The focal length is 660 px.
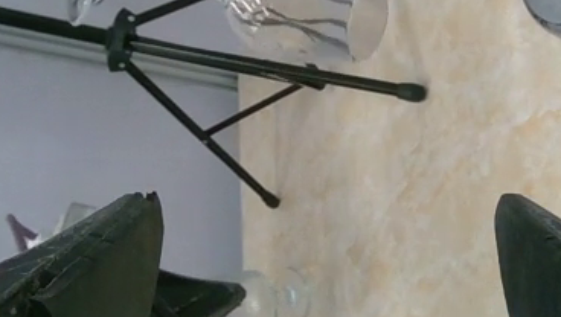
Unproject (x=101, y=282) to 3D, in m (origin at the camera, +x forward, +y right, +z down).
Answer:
(0.116, -0.030, 0.021)

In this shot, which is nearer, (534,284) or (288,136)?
(534,284)

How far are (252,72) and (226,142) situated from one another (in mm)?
489

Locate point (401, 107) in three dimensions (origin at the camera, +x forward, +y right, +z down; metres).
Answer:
(0.668, 0.126, -0.052)

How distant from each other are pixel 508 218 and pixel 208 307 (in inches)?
19.37

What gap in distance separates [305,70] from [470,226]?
225mm

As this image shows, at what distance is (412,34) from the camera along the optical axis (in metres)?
0.670

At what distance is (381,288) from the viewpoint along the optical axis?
661 millimetres

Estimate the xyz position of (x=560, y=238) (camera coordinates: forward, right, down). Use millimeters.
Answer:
(107, 47, 13)

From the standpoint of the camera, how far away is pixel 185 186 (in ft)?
3.595

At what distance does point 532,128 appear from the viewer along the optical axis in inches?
19.43

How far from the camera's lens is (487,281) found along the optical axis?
522mm

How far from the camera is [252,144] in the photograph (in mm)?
1052

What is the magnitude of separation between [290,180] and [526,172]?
1.449ft

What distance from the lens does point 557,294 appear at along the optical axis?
0.105 meters

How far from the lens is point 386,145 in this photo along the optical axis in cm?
68.7

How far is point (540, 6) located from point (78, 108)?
0.793 m

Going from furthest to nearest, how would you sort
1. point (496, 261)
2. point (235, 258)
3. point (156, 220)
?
point (235, 258)
point (496, 261)
point (156, 220)

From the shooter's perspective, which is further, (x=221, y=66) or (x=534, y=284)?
(x=221, y=66)

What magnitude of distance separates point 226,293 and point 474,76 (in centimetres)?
29.9

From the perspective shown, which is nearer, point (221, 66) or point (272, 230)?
point (221, 66)

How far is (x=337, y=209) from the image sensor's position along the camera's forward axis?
76.8 cm

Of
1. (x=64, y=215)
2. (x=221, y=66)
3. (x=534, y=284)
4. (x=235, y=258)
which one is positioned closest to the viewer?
(x=534, y=284)
